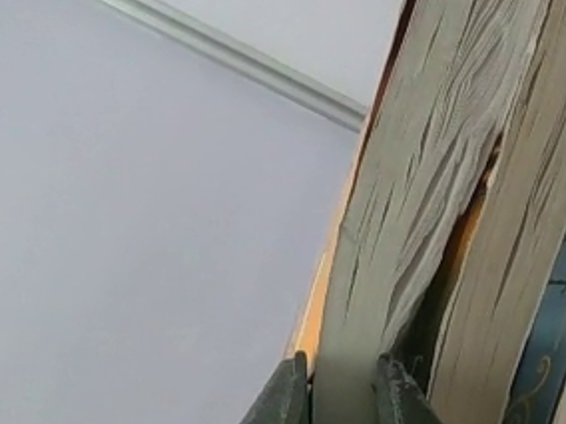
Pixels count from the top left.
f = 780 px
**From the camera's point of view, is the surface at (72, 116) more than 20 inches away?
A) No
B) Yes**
B

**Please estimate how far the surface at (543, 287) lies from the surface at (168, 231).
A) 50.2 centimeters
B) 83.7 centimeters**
B

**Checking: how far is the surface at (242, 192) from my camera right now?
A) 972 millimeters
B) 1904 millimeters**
A

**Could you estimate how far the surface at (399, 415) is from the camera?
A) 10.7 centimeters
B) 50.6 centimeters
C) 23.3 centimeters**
A

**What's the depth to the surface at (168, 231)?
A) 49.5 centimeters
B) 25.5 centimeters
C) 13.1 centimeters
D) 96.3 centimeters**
D

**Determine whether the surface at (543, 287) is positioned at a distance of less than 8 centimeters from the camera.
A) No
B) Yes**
A

